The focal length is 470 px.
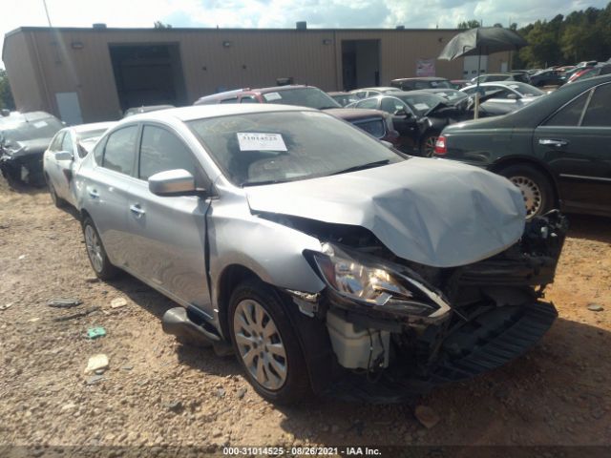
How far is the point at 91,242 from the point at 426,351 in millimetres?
3954

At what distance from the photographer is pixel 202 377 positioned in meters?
3.15

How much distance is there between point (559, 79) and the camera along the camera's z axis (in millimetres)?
29344

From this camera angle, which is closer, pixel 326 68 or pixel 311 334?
pixel 311 334

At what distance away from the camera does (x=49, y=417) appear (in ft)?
9.55

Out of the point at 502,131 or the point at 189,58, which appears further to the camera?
the point at 189,58

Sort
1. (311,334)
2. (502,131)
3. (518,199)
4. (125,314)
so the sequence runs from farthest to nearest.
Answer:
1. (502,131)
2. (125,314)
3. (518,199)
4. (311,334)

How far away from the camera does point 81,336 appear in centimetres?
388

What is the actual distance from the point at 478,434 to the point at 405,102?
9.68m

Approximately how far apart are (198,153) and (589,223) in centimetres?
454

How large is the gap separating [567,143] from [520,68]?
76.6 meters

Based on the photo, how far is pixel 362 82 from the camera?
35.0 metres

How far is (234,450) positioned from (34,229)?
670 centimetres

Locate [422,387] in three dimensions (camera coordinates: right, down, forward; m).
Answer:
(0.56, 0.76, 2.26)

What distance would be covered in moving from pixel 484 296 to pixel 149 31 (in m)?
25.1

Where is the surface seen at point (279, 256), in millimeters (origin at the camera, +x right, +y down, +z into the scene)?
(-131, 136, 2371)

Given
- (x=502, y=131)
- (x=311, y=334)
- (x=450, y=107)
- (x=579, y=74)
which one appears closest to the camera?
(x=311, y=334)

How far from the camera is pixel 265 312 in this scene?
2.55 m

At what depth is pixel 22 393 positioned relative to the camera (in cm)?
317

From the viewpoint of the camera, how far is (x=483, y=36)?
11.0 meters

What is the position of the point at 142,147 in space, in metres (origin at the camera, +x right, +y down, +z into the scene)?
(-1.29, -0.65, 3.75)

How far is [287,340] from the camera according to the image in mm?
2422

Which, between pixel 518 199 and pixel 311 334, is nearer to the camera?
pixel 311 334
